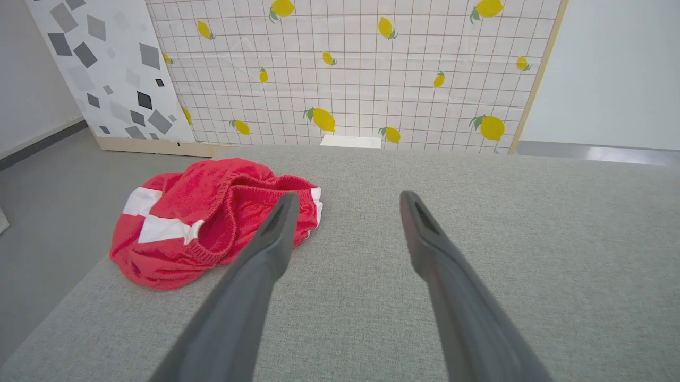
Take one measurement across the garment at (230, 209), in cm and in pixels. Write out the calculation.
Physical size: about 23.5 cm
Edges: (110, 252), (309, 181)
Size in pixels = sqrt((309 - 110)^2 + (252 - 181)^2) = 211 px
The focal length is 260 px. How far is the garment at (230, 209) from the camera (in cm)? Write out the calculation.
Depth = focal length * physical size / size in pixels = 260 * 23.5 / 211 = 29.0 cm
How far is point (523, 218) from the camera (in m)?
0.30
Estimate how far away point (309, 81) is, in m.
0.91
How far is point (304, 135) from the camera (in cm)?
103.4
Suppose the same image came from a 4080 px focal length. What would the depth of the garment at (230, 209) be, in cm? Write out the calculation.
Depth = focal length * physical size / size in pixels = 4080 * 23.5 / 211 = 454.4 cm
